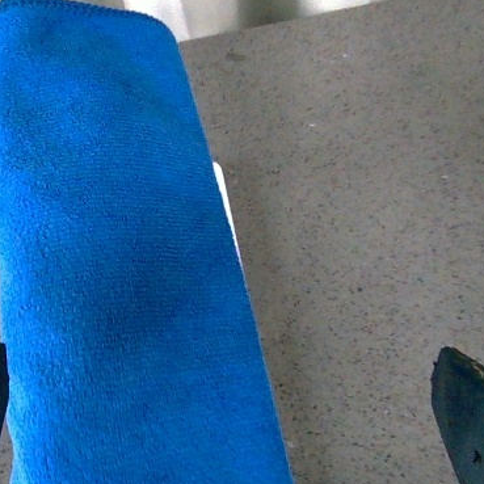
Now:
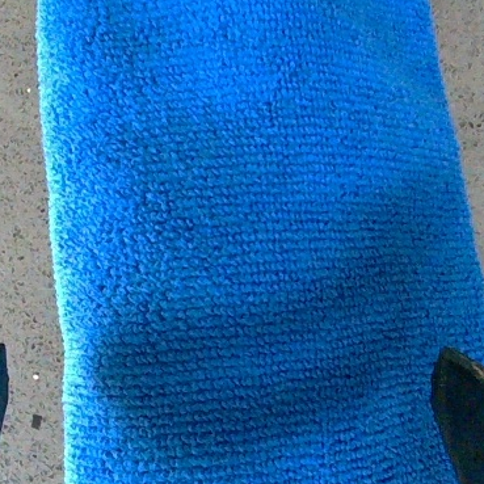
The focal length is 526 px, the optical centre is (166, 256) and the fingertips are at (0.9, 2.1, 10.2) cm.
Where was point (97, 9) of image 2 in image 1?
[10, 101]
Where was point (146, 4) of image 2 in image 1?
[34, 97]
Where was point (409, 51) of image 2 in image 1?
[179, 116]
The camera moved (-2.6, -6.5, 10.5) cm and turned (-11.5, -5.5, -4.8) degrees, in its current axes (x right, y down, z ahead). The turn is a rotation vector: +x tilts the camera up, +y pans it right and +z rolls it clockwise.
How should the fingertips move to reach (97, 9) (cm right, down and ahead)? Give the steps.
Same point in image 1: (10, 101)
Lens distortion: small
With the camera's turn undone = (10, 101) rotated by (11.5, 5.5, 4.8) degrees = (72, -29)
Disparity in y = -29 - 9 = -38 px
Pixels from centre = -29 - 256 = -285 px
Depth = (focal length × move down - pixels from centre × move ahead) / disparity = (526 × (-6.5) - (-285) × 10.5) / (-38) = (-3419 - (-2992.5)) / (-38) = -426.5 / (-38) = 11.2 cm
Right of the camera = (x - centre x) × depth / focal length = (97 - 166) × 11.2 / 526 = -1.5 cm
Down from the camera = (y - centre y) × depth / focal length = (9 - 256) × 11.2 / 526 = -5.3 cm
Offset = (right, down, depth) - fingertips = (-1.5, -5.3, 11.2) - (0.9, 2.1, 10.2) = (-2.4, -7.4, 1.0) cm
Between the fingers? no
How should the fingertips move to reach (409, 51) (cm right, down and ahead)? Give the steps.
Same point in image 1: (179, 116)
Lens distortion: small
With the camera's turn undone = (179, 116) rotated by (11.5, 5.5, 4.8) degrees = (250, -3)
Disparity in x = 250 - 409 = -159 px
Pixels from centre = 250 - 166 = 84 px
Depth = (focal length × move right - pixels from centre × move ahead) / disparity = (526 × (-2.6) - 84 × 10.5) / (-159) = (-1367.6 - 882) / (-159) = -2249.6 / (-159) = 14.1 cm
Right of the camera ≈ 6.7 cm
Down from the camera ≈ -5.6 cm
Offset = (right, down, depth) - fingertips = (6.7, -5.6, 14.1) - (0.9, 2.1, 10.2) = (5.8, -7.7, 3.9) cm
Between the fingers? no
